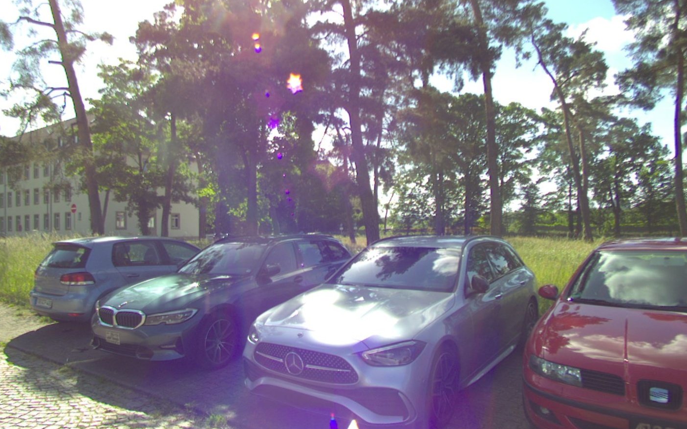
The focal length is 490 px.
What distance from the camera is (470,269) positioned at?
4.91m

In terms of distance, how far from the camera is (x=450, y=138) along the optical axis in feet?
174

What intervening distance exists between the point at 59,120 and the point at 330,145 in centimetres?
1958

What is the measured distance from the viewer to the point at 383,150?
49.8 ft

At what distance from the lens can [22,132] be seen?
2316cm

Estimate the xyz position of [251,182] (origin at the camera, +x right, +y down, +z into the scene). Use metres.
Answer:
(-5.08, -1.73, 26.46)

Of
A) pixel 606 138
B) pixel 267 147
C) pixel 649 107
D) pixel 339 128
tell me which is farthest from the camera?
pixel 606 138

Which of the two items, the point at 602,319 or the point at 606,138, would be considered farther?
the point at 606,138

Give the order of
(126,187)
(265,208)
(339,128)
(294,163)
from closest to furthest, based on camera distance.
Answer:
(339,128)
(294,163)
(265,208)
(126,187)

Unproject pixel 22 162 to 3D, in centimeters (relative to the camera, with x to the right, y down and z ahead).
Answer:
(-1528, -244, 2180)

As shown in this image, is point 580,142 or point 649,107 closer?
point 649,107

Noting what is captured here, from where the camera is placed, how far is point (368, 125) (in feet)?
41.2

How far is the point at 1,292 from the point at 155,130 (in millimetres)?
23996

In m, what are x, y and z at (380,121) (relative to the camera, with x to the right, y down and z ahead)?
(0.92, -2.30, 12.61)

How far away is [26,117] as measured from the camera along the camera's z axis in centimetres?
2173

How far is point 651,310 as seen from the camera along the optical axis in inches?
146

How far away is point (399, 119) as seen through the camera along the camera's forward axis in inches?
535

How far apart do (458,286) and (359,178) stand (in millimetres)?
9744

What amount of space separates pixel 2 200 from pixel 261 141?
7654 centimetres

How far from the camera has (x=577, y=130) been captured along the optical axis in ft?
171

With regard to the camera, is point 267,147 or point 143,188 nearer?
point 267,147

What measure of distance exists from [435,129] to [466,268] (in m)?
9.34

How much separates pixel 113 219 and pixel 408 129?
53.7 meters
